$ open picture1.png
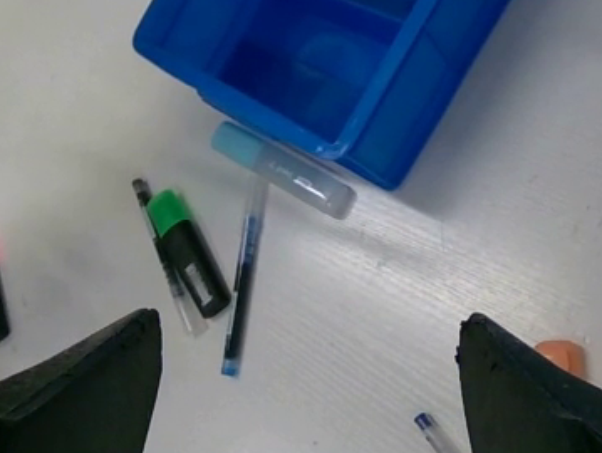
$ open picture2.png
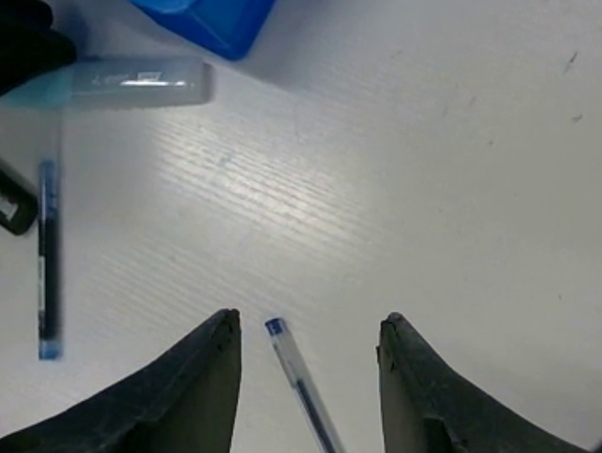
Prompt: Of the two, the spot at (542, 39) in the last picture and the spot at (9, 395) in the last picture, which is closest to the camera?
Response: The spot at (542, 39) in the last picture

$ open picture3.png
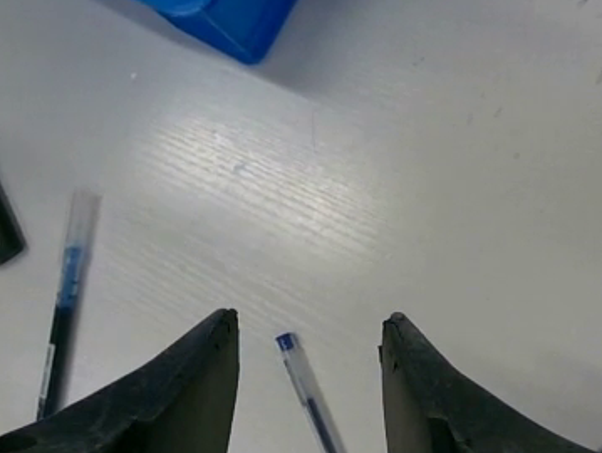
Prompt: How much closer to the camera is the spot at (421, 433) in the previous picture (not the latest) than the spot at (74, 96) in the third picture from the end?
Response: 53.4 cm

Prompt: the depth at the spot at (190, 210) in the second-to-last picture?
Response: About 36.2 cm

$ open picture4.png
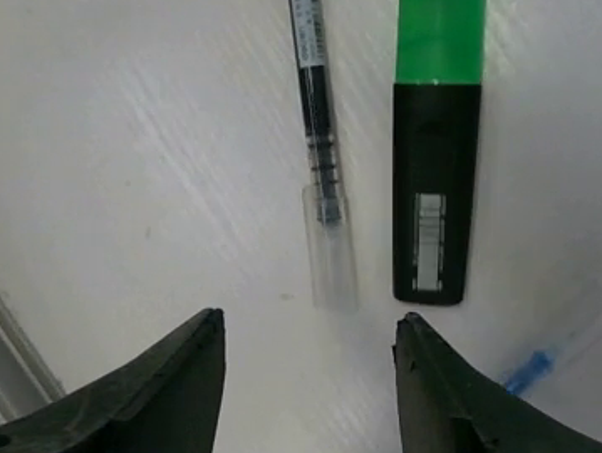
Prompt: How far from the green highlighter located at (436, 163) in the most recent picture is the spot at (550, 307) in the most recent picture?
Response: About 6.4 cm

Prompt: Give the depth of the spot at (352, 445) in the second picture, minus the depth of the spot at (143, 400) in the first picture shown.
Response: 19.6 cm

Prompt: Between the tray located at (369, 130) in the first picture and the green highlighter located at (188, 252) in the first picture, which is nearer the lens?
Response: The tray

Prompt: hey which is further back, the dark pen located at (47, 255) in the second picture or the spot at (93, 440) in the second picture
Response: The dark pen located at (47, 255) in the second picture

